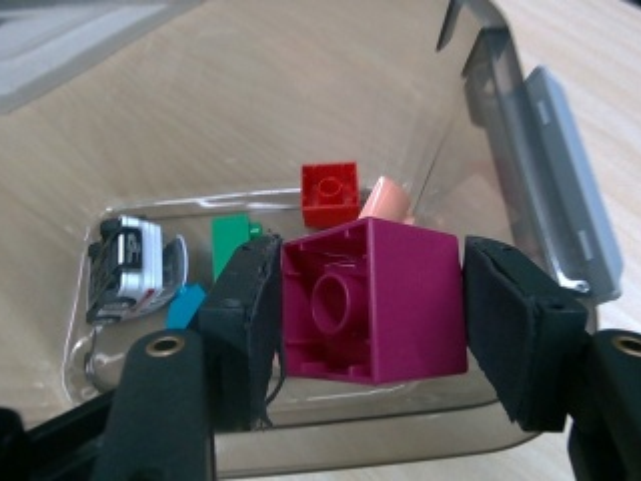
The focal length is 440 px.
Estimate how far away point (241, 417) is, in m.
0.073
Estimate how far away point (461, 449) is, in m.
0.100
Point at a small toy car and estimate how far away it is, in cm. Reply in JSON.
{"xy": [141, 269], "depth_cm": 20.2}
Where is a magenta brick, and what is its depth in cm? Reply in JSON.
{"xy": [373, 293], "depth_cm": 8.2}
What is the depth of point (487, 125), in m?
0.148
